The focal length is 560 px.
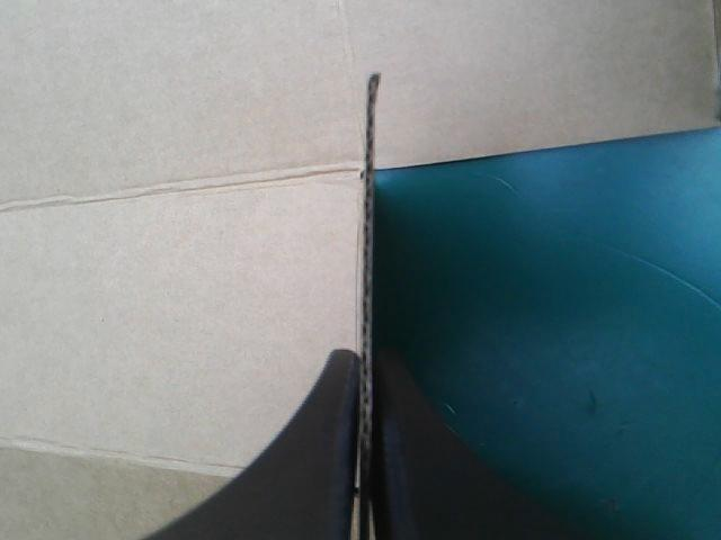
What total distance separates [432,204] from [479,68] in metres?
0.04

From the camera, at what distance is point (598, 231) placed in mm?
159

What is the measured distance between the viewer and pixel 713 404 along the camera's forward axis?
152 millimetres

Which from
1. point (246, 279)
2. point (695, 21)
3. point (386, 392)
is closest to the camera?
point (386, 392)

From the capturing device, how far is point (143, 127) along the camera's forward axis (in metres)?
0.22

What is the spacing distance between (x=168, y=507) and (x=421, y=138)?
196mm

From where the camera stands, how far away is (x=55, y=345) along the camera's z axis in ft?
0.87

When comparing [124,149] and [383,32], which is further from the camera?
[124,149]

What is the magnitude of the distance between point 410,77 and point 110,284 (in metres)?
0.16

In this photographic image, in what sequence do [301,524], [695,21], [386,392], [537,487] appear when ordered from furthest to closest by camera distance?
[537,487] → [695,21] → [386,392] → [301,524]

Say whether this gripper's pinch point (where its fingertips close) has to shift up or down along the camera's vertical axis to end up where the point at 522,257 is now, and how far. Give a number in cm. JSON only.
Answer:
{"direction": "up", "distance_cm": 2.8}

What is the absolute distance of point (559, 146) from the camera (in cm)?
16.0

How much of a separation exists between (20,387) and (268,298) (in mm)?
158

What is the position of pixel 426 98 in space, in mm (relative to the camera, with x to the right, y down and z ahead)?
(21, -46, 174)

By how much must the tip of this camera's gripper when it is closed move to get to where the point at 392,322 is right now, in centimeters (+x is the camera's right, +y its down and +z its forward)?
(1.0, -0.5, 6.7)

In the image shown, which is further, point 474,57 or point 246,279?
point 246,279

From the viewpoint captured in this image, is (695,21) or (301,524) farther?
(695,21)

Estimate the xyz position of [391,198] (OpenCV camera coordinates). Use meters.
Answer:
(0.011, -0.015, 0.183)

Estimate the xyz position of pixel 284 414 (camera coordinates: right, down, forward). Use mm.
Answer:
(-29, 66, 216)

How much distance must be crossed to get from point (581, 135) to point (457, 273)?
5.5 cm

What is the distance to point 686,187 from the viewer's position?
14.8 cm

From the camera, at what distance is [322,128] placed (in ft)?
0.63

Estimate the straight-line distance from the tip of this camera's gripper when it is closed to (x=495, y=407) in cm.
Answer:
7.3

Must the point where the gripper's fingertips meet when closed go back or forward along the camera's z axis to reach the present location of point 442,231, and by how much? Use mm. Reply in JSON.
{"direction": "forward", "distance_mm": 56}

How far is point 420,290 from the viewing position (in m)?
0.18

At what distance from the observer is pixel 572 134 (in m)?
0.16
